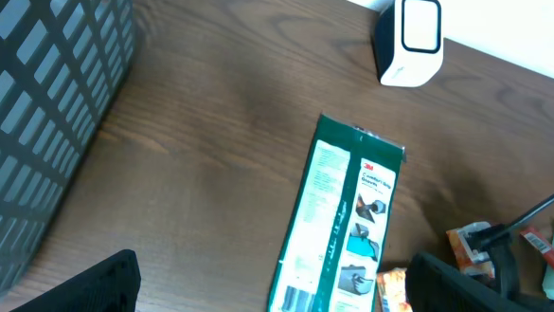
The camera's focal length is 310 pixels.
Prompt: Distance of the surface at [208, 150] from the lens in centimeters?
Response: About 40.2 cm

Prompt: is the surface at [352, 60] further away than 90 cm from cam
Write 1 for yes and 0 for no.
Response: 0

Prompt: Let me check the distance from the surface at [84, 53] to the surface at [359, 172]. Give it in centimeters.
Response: About 35.1 cm

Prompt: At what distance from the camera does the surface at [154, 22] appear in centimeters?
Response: About 43.7 cm

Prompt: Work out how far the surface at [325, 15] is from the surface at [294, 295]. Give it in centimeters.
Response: About 43.8 cm

